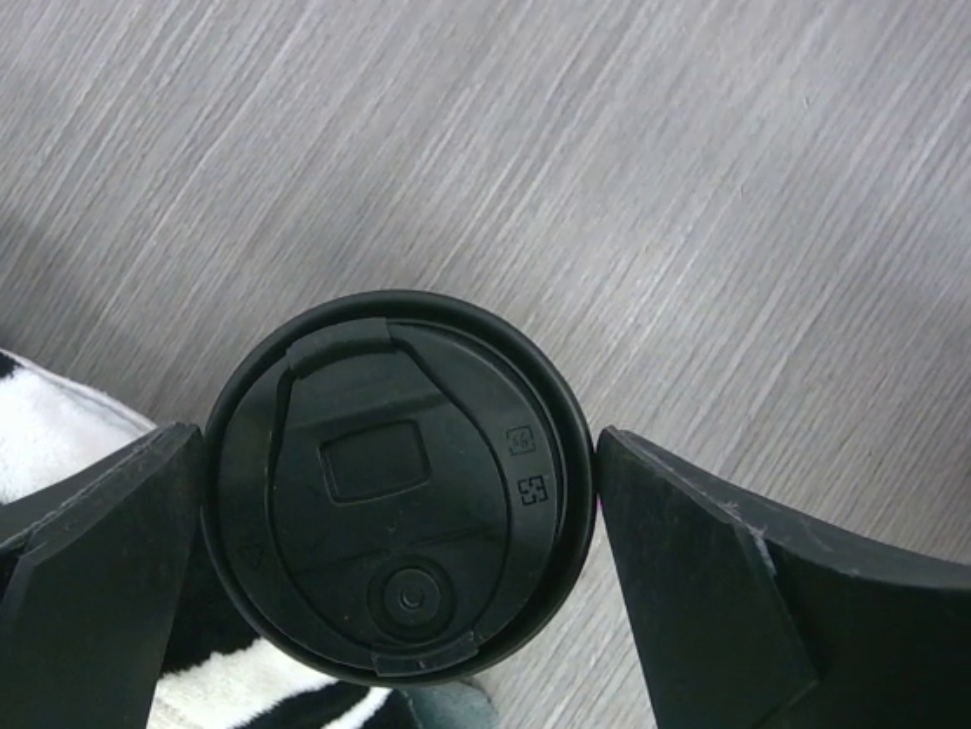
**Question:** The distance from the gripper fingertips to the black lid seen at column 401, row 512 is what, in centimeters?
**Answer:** 1.6cm.

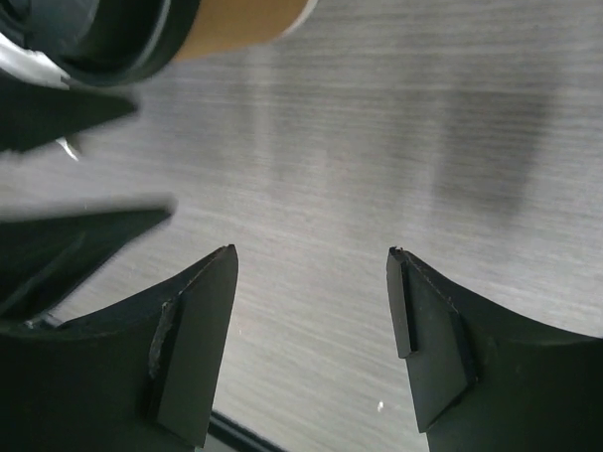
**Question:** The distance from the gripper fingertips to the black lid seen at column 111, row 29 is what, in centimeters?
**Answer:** 9.7cm.

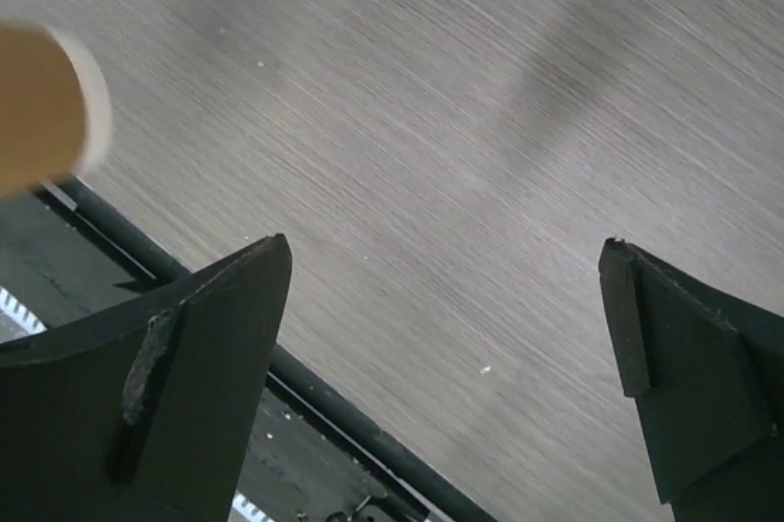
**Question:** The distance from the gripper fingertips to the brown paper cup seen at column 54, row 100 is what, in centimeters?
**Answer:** 17.3cm.

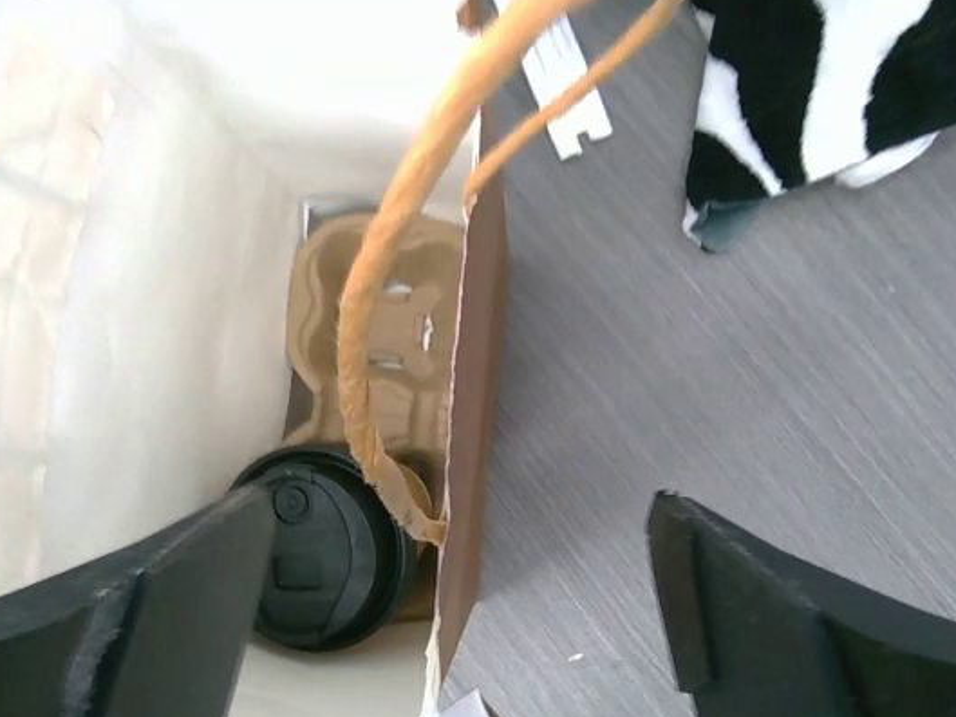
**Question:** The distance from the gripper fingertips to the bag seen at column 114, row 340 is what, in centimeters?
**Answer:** 15.1cm.

